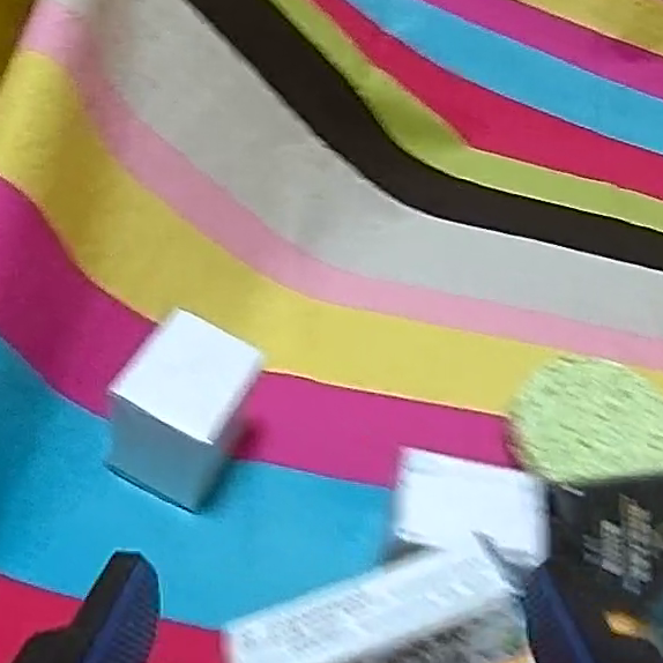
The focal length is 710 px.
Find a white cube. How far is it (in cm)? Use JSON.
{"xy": [176, 402], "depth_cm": 19.9}
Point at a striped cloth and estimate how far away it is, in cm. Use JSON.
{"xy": [426, 125], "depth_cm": 38.9}
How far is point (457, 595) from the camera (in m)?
0.163
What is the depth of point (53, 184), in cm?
21.3
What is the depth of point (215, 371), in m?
0.209
